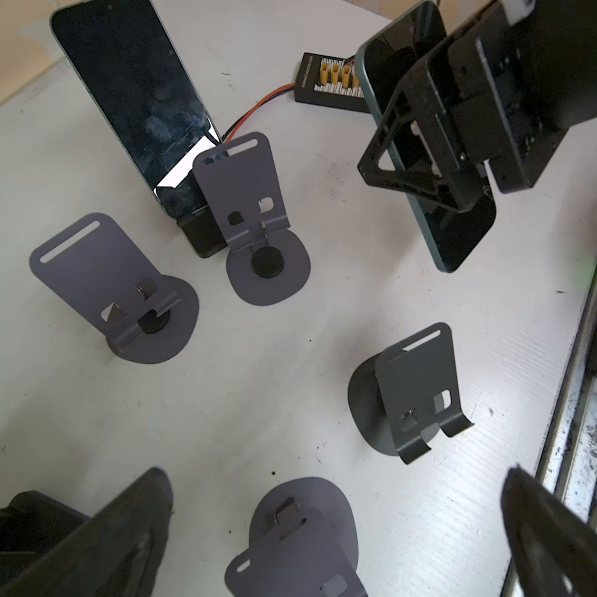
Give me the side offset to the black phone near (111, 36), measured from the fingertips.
Left: 163 millimetres
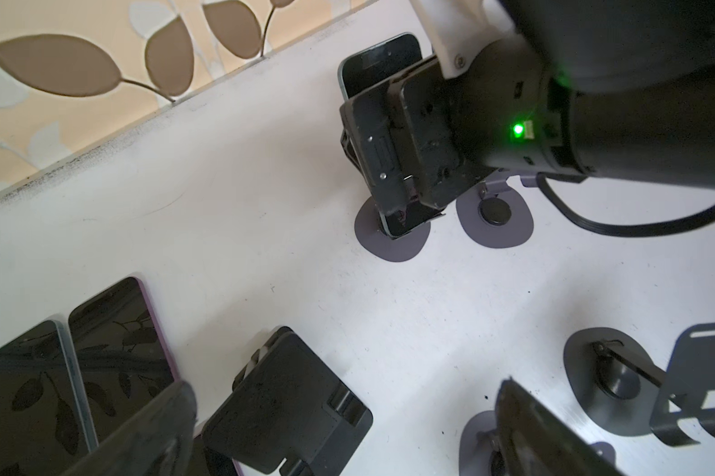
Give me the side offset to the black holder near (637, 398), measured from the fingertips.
Right: 251 millimetres
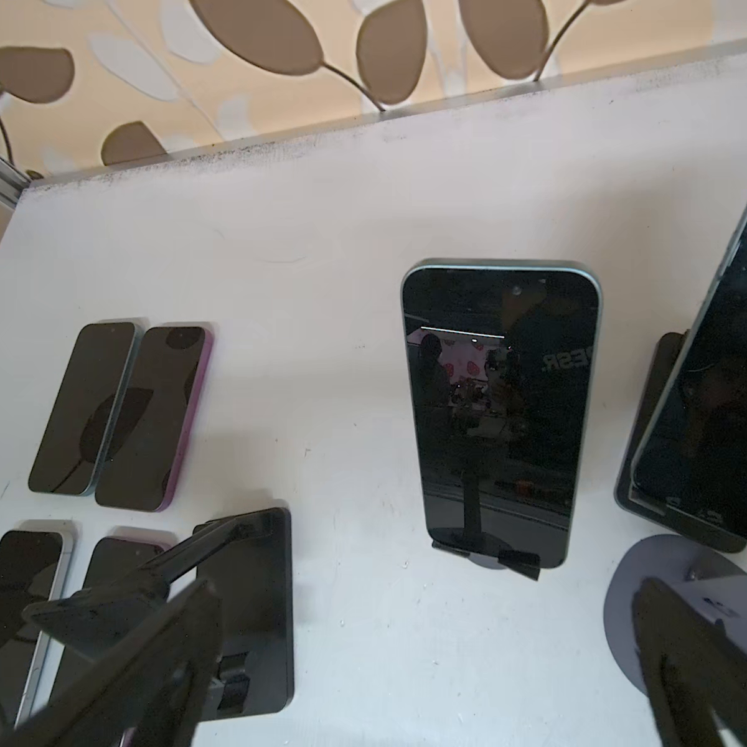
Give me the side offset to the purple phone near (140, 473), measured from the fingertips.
Left: 232 millimetres
